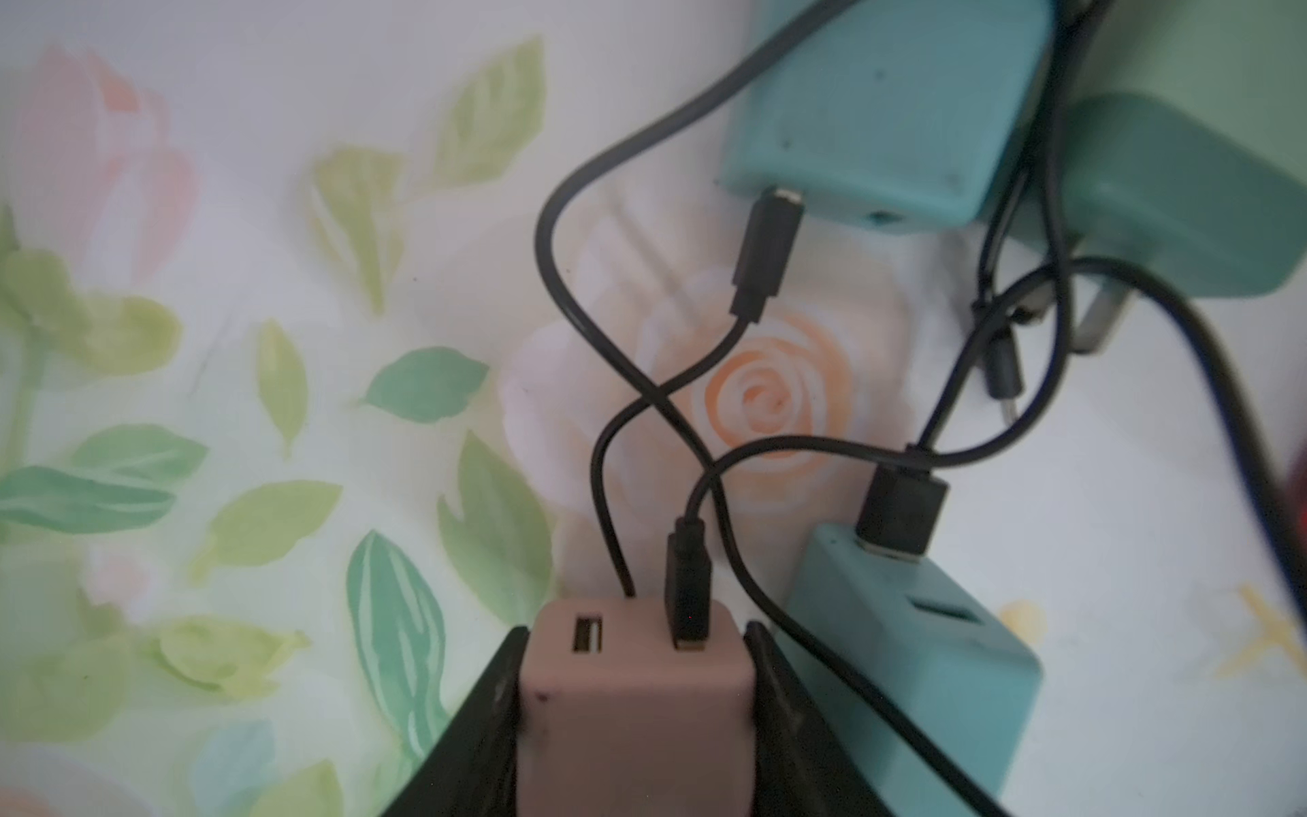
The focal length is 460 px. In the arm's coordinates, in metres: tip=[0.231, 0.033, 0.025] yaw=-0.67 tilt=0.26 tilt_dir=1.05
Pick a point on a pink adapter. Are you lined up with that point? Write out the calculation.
Pink adapter: at (623, 714)
Spot straight below the gripper: (642, 603)
Error right in the picture ~ -0.002 m
Error up in the picture ~ 0.007 m, ignoring height (the point only appears below the landing spot because of the viewpoint)
Picture right, in the arm's axes = (cos(yaw), sin(yaw)) = (cos(-0.67), sin(-0.67)) = (0.784, -0.621)
Picture up, in the arm's axes = (-sin(yaw), cos(yaw)) = (0.621, 0.784)
Move = error right * picture right + error up * picture up = -0.002 * (0.784, -0.621) + 0.007 * (0.621, 0.784) = (0.003, 0.007) m
New position = tip + move = (0.231, 0.033) + (0.003, 0.007) = (0.234, 0.040) m
Length of the move = sqrt(0.003**2 + 0.007**2) = 0.008 m
Lined up (within 0.02 m)? 0.008 < 0.02, so yes
